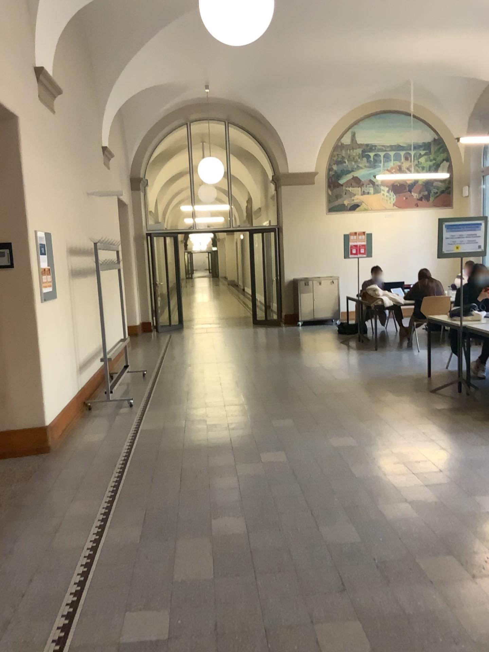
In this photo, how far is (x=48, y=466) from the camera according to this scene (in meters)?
4.09

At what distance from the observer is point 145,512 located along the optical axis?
3.30 m

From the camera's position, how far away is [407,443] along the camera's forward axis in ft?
13.9

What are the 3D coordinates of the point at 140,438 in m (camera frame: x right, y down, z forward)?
(-0.88, 1.01, 4.61)

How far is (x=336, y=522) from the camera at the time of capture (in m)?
3.06

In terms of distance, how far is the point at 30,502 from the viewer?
351cm

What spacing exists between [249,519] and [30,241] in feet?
9.37

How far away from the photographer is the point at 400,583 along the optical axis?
2.49m

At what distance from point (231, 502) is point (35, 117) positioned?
3737 mm

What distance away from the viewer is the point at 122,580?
261 centimetres

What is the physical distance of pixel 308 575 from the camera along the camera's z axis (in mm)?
2584

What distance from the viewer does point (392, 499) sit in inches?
130

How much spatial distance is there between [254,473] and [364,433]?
3.85 feet

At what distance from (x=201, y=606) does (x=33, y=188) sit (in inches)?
145

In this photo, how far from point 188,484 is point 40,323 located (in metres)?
1.94

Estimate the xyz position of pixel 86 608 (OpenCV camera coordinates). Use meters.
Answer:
(-0.70, 1.29, 2.42)

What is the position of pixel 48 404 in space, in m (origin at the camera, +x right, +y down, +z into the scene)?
(-1.71, 0.75, 4.76)

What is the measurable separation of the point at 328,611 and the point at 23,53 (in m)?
4.45
